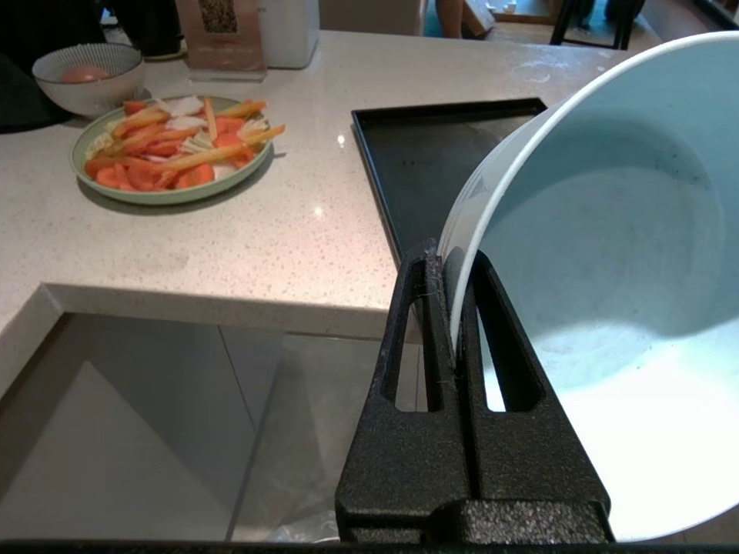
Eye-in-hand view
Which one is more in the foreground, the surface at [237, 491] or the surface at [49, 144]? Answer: the surface at [49, 144]
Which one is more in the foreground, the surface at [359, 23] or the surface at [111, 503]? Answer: the surface at [111, 503]
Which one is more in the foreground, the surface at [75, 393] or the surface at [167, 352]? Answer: the surface at [75, 393]
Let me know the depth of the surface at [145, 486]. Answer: approximately 0.638 metres
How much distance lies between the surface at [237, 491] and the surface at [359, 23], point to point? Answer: approximately 1.955 metres
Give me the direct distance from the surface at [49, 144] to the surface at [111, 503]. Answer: approximately 0.402 metres
